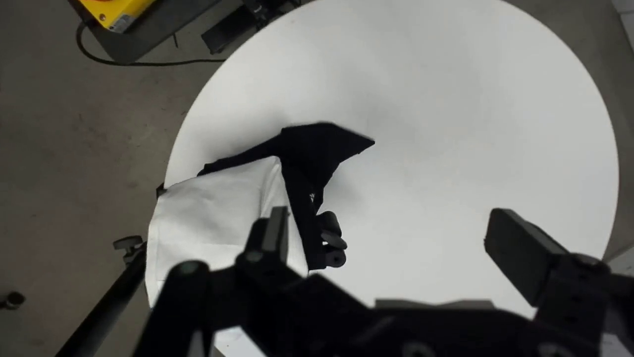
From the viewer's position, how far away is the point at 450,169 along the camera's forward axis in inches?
27.33

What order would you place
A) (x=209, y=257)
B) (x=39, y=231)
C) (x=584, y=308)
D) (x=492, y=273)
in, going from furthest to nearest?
(x=39, y=231) > (x=492, y=273) > (x=209, y=257) > (x=584, y=308)

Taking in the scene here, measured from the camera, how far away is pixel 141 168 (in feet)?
5.027

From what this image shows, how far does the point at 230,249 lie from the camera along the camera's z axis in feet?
1.463

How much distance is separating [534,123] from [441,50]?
0.739 feet

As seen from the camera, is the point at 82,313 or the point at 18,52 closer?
the point at 18,52

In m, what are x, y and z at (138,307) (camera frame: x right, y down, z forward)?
(-0.858, 0.609, 1.741)

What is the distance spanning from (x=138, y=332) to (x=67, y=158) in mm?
897

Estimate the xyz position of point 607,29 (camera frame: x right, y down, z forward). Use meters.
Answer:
(1.028, -0.532, 1.291)

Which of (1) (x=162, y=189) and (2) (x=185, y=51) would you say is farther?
(2) (x=185, y=51)

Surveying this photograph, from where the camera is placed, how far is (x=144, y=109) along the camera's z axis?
1.455 meters

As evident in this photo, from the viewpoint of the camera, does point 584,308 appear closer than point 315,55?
Yes

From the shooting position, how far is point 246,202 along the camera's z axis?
471 millimetres

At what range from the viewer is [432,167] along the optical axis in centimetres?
69.2

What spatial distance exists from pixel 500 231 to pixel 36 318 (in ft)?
7.297

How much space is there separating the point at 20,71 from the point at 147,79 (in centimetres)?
49.4

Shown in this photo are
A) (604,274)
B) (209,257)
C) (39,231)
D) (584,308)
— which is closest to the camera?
(584,308)

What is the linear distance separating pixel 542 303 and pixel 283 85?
0.606 meters

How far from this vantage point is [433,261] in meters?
0.743

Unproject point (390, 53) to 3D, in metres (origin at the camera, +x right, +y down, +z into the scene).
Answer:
(0.125, -0.221, 0.634)

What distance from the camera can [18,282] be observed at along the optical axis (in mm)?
1681

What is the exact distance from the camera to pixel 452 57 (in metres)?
0.636

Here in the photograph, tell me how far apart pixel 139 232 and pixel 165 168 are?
0.336 m
